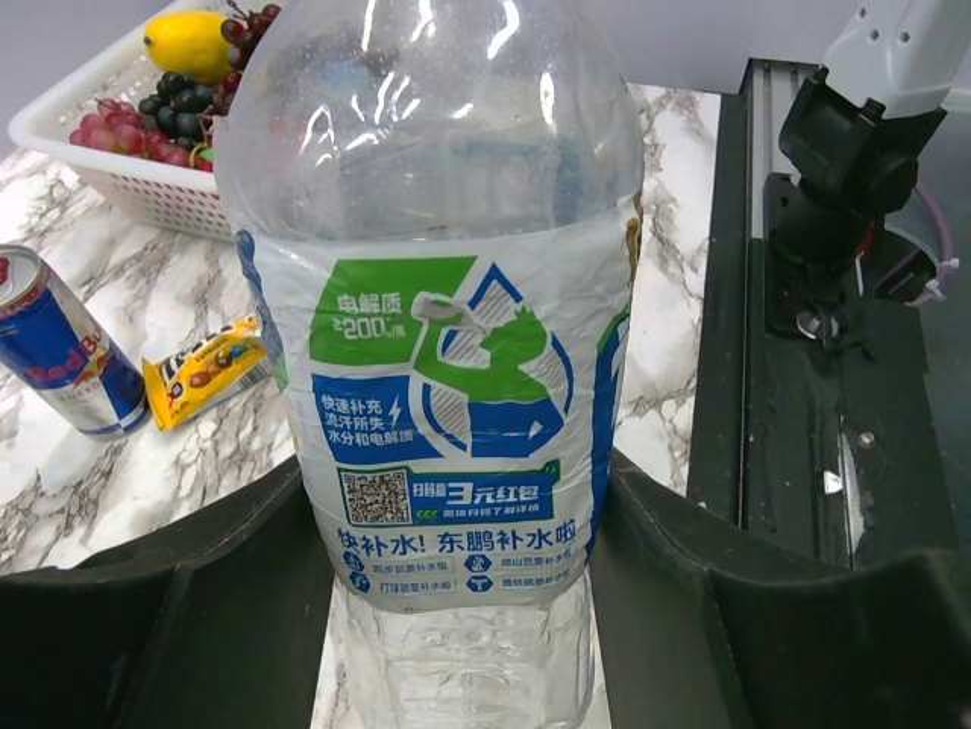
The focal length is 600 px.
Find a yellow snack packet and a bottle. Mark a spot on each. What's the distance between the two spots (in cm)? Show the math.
Yellow snack packet: pixel (228, 363), depth ≈ 41.8 cm
Bottle: pixel (430, 160), depth ≈ 7.3 cm
Gap across the image ≈ 17.9 cm
Depth gap = 41.8 - 7.3 = 34.5 cm
Straight-line distance = sqrt(gap across the image^2 + depth gap^2) = sqrt(17.9^2 + 34.5^2) = 38.9 cm
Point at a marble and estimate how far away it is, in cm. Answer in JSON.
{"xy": [160, 287], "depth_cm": 49.5}
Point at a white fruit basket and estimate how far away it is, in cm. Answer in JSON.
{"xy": [163, 196], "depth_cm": 47.1}
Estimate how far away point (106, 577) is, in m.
0.062
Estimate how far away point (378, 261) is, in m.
0.073
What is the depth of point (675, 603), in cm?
7.2
